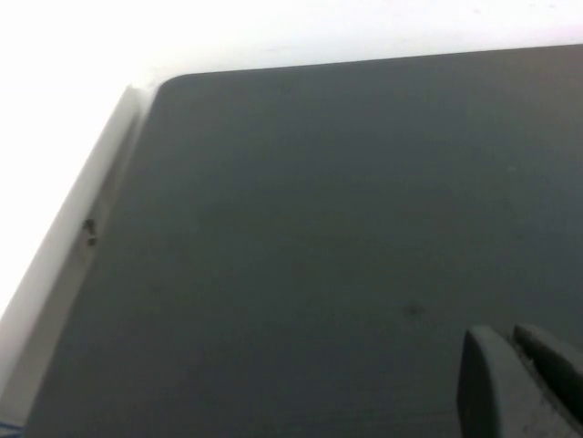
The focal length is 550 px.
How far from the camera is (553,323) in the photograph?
0.270 meters

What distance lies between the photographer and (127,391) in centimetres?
25.0

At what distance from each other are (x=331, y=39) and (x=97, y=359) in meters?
0.366

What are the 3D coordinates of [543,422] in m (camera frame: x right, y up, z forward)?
(0.036, -0.027, 0.078)

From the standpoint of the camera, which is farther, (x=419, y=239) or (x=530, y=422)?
(x=419, y=239)

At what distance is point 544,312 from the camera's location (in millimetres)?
276

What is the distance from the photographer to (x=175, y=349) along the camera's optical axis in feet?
0.877

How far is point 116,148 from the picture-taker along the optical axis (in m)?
0.458

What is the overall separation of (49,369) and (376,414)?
15.2 centimetres

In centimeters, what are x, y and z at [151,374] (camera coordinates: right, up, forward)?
(-6.3, -6.6, 25.7)

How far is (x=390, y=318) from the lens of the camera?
27.6 cm

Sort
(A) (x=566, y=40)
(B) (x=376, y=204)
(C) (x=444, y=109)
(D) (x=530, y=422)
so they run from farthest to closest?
(A) (x=566, y=40) → (C) (x=444, y=109) → (B) (x=376, y=204) → (D) (x=530, y=422)

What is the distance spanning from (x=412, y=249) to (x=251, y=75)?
0.254m

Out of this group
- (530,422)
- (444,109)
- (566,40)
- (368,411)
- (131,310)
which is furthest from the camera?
(566,40)

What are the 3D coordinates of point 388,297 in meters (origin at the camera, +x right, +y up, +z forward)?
(0.052, -0.034, 0.287)

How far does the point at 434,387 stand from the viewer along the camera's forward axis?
9.70 inches

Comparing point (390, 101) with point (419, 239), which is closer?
point (419, 239)

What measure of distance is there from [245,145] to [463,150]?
15.4 cm

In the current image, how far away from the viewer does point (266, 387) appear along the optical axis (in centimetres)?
24.9

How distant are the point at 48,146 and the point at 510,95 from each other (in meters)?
0.363

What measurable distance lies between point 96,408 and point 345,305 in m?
0.127

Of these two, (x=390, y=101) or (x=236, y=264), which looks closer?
(x=236, y=264)

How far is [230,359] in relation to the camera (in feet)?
0.857
